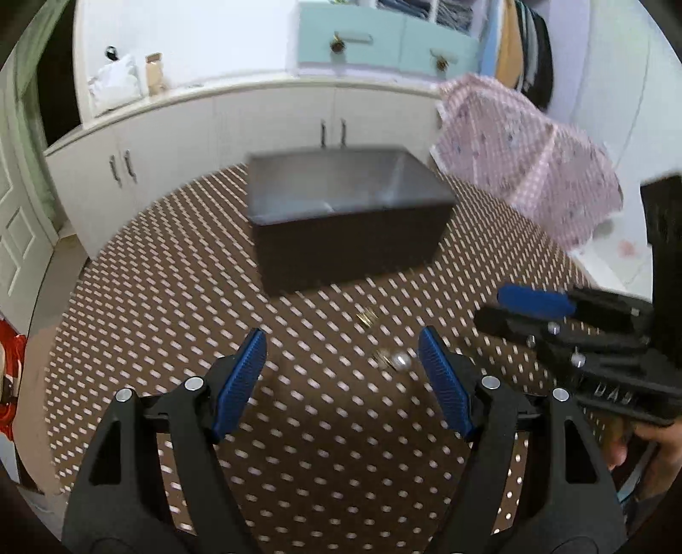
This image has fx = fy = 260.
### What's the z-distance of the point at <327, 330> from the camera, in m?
Roughly 0.166 metres.

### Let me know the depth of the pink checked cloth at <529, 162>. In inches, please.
Roughly 22.4 inches.

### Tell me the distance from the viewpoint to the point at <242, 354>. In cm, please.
Roughly 9.1 centimetres.

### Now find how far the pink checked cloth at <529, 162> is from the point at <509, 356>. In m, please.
Roughly 0.677 metres.

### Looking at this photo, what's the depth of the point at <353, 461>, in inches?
Roughly 4.3 inches.

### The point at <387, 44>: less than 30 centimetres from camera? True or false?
False.

